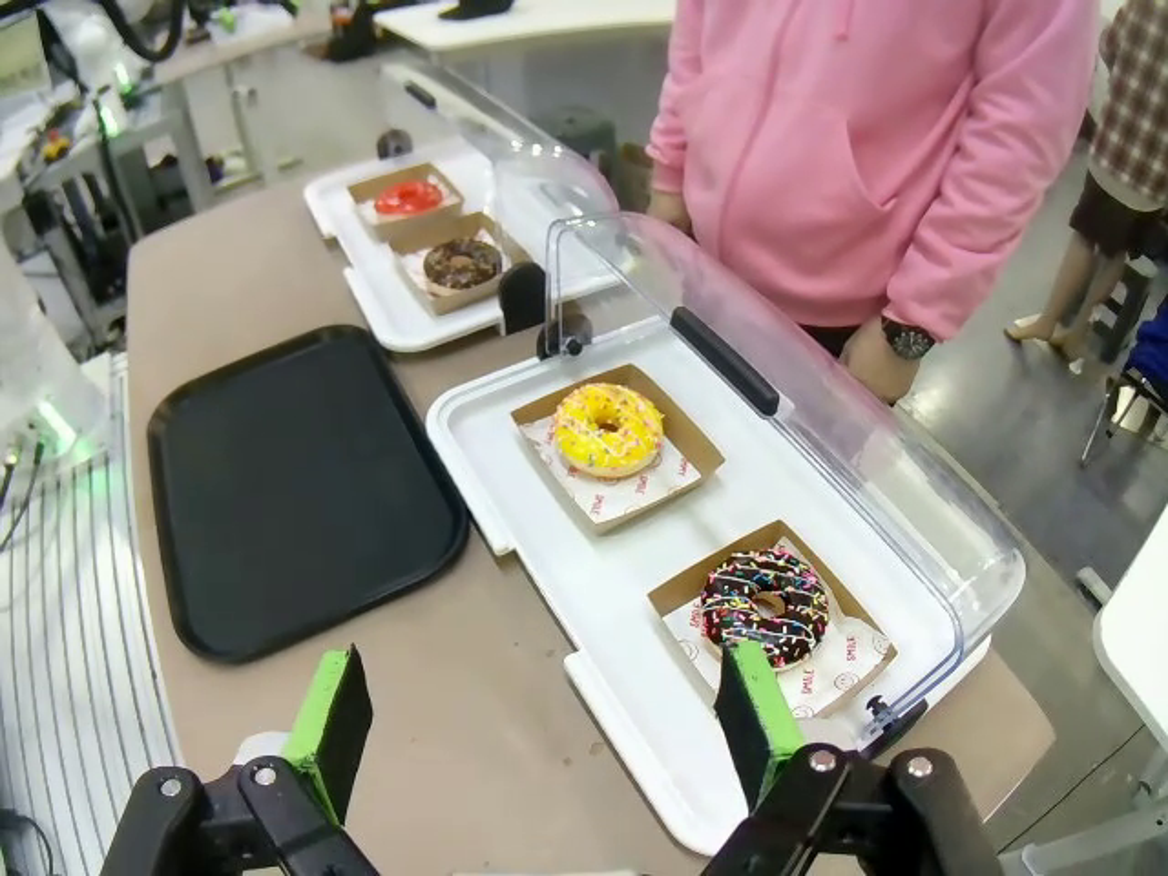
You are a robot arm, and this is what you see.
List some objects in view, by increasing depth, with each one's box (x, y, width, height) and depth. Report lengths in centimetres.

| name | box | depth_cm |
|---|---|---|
| clear plastic cover | [544, 214, 482, 520] | 32.2 |
| chocolate sprinkle donut | [701, 551, 128, 119] | 43.9 |
| white tray | [427, 318, 526, 536] | 44.2 |
| cardboard food tray | [648, 520, 248, 197] | 47.0 |
| black tray | [148, 327, 321, 335] | 55.4 |
| cardboard food tray | [511, 365, 214, 168] | 55.7 |
| yellow donut | [555, 383, 109, 95] | 56.0 |
| white tray | [303, 139, 308, 213] | 70.4 |
| brown chocolate donut | [423, 237, 79, 53] | 72.9 |
| cardboard food tray | [391, 212, 140, 104] | 77.5 |
| cardboard food tray | [347, 162, 117, 81] | 78.7 |
| red donut | [374, 181, 69, 34] | 82.3 |

